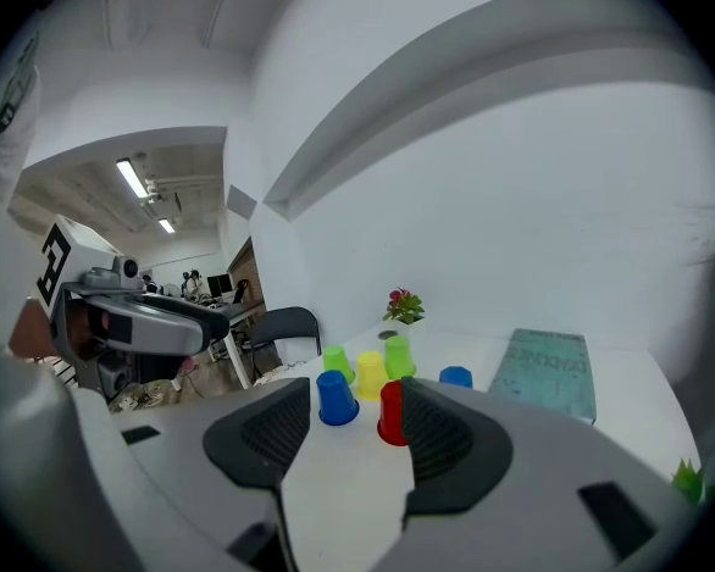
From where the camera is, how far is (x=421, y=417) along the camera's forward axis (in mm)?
74

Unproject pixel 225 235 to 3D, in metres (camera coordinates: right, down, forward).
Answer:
(-2.864, -1.102, 3.427)

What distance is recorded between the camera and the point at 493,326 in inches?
16.49

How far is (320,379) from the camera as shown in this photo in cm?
28.2

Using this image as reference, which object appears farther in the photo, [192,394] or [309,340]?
[192,394]

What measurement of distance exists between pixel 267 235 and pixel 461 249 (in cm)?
106.9

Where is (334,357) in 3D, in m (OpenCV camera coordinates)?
(-0.046, 0.149, 0.365)

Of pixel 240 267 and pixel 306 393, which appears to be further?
pixel 240 267

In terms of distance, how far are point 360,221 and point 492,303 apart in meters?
0.516

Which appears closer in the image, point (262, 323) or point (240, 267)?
point (262, 323)

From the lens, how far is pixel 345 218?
73.9 cm

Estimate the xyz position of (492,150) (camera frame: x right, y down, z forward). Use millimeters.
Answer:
(313, -313, 319)

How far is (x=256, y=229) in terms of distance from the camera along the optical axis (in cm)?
114.0

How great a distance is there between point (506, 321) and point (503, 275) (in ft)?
0.387

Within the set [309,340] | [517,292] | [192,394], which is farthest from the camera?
[192,394]

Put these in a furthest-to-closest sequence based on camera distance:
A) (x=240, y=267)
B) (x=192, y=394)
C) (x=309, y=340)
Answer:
(x=240, y=267) → (x=192, y=394) → (x=309, y=340)

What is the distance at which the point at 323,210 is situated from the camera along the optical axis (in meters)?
0.838

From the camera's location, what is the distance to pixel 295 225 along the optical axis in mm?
1081

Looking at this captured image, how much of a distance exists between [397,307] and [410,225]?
0.254 m

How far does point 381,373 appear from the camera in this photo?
0.320 m

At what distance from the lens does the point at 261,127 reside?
2.736ft

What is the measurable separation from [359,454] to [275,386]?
0.233 metres

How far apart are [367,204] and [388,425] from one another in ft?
2.106
